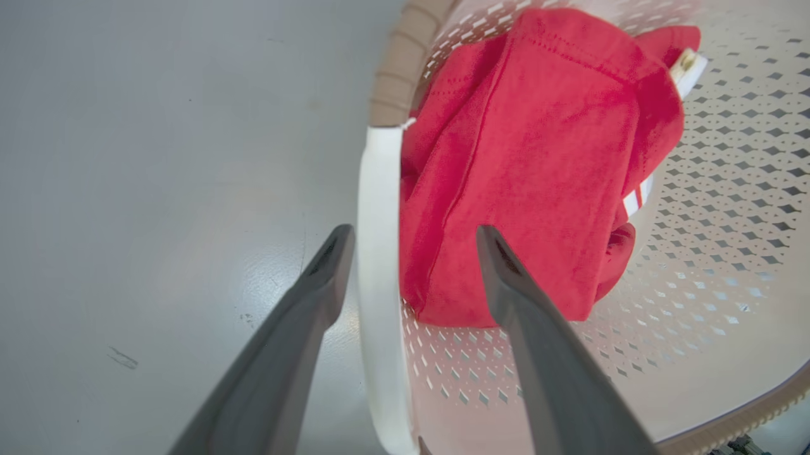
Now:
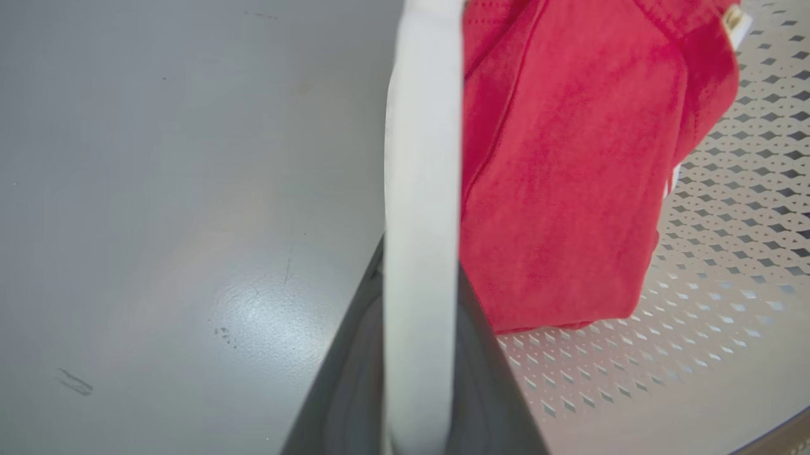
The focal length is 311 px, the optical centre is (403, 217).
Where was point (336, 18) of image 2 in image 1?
[352, 51]
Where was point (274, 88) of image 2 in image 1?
[299, 114]
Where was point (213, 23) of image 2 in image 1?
[247, 60]
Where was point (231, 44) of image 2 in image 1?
[262, 77]
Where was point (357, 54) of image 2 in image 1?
[369, 84]
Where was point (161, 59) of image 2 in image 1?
[204, 92]
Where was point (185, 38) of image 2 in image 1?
[223, 73]
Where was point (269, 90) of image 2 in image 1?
[295, 116]
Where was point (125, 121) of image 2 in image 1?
[176, 144]
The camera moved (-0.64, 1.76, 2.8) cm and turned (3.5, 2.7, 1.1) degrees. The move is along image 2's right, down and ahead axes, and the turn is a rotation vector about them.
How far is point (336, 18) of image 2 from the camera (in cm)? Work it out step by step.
In image 1: (352, 51)
Lens distortion: small
Without the rotation = (352, 51) rotated by (-3.5, -2.7, -1.1) degrees = (336, 74)
Disparity in y = 74 − 18 = 56 px
Pixels from centre = 74 − 217 = -143 px
Depth = (focal length × move down − pixels from centre × move ahead) ÷ disparity = (311 × 1.76 − (-143) × 2.8) ÷ 56 = (547.36 − (-400.4)) ÷ 56 = 947.76 ÷ 56 = 16.9 cm
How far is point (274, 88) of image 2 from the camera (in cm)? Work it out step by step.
In image 1: (299, 114)
Lens distortion: small
Without the rotation = (299, 114) rotated by (-3.5, -2.7, -1.1) degrees = (283, 135)
Disparity in y = 135 − 88 = 47 px
Pixels from centre = 135 − 217 = -82 px
Depth = (focal length × move down − pixels from centre × move ahead) ÷ disparity = (311 × 1.76 − (-82) × 2.8) ÷ 47 = (547.36 − (-229.6)) ÷ 47 = 776.96 ÷ 47 = 16.5 cm
